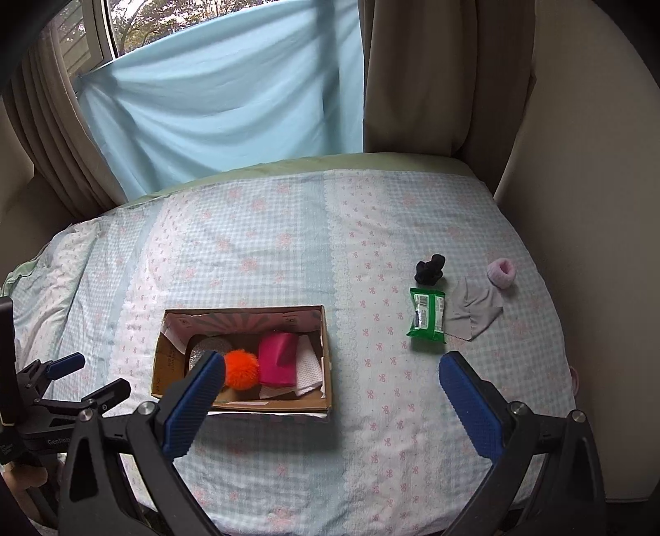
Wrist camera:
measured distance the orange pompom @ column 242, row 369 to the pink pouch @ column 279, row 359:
6.4 centimetres
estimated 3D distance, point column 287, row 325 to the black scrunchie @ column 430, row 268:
28.6 centimetres
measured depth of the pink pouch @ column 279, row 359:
39.2 centimetres
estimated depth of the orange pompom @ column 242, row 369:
38.3 centimetres
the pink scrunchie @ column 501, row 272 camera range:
44.0 centimetres
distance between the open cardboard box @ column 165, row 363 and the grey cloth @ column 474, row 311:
60.3 centimetres
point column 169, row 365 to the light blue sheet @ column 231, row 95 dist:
89.2 centimetres
